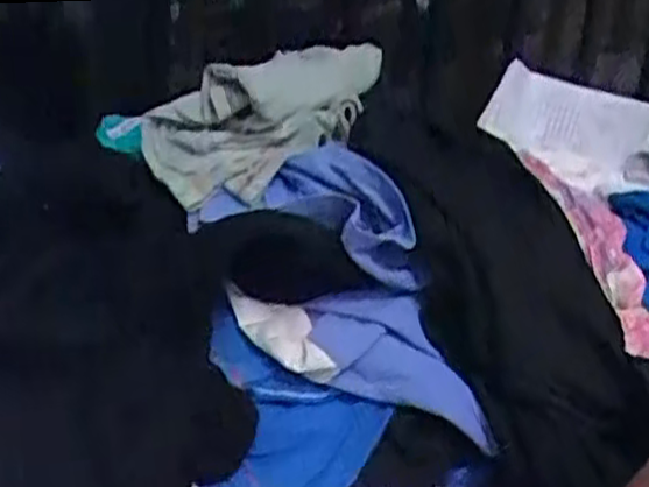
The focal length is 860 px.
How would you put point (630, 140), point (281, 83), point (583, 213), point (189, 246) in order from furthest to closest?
1. point (630, 140)
2. point (583, 213)
3. point (281, 83)
4. point (189, 246)

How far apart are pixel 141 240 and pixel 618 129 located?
0.654 m

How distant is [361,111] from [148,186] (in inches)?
7.53

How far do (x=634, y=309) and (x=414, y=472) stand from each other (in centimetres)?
31.3

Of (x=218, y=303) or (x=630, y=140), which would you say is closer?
(x=218, y=303)

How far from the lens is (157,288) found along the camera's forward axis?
63.2 centimetres

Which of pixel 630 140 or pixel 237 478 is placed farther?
pixel 630 140

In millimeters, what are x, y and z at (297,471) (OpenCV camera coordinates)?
(-20, 171, 645)

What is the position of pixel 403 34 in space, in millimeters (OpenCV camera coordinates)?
(87, -230, 948)

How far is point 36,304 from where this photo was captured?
1.951 feet

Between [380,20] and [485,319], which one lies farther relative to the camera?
[380,20]

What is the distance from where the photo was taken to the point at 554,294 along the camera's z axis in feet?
2.244

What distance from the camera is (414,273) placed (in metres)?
0.639

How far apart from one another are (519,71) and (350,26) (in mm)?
224

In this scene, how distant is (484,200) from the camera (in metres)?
0.710

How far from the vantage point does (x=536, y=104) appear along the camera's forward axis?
1035 millimetres

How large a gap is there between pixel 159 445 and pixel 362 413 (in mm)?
152

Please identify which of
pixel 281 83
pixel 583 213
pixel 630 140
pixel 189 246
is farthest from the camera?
pixel 630 140

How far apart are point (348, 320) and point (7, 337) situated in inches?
9.59

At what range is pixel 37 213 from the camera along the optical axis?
26.46 inches

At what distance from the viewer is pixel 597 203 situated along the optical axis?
0.943 meters

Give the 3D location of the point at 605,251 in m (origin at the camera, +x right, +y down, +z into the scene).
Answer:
(0.283, 0.008, 0.867)

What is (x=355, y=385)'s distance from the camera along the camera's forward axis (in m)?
0.639
